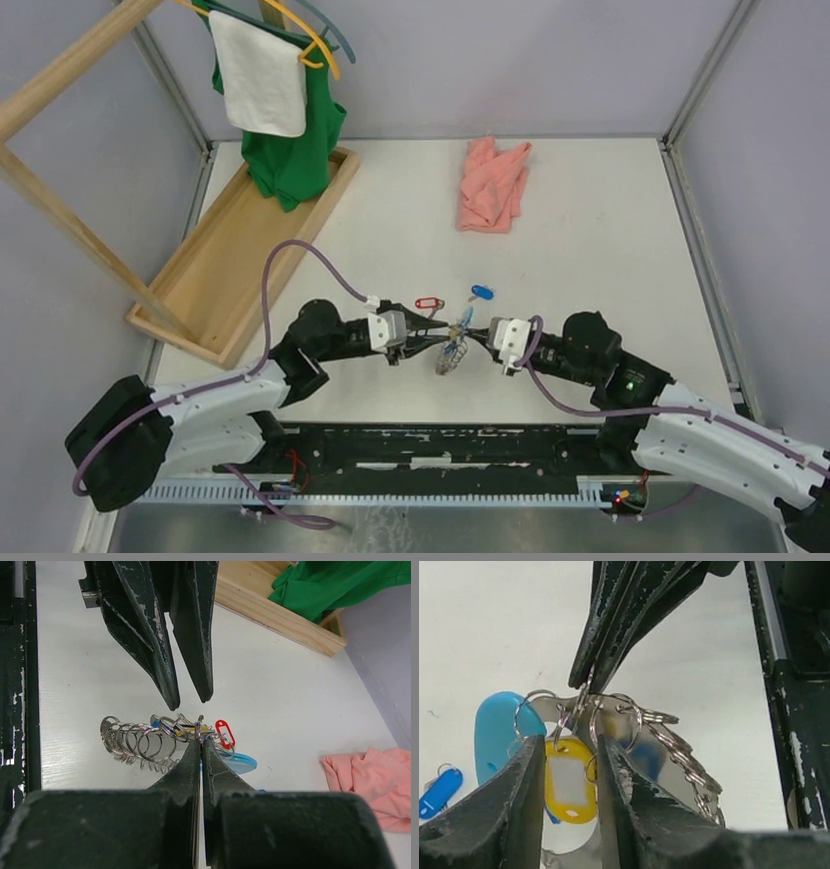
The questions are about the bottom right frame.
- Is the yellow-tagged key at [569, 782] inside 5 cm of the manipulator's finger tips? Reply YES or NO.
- YES.
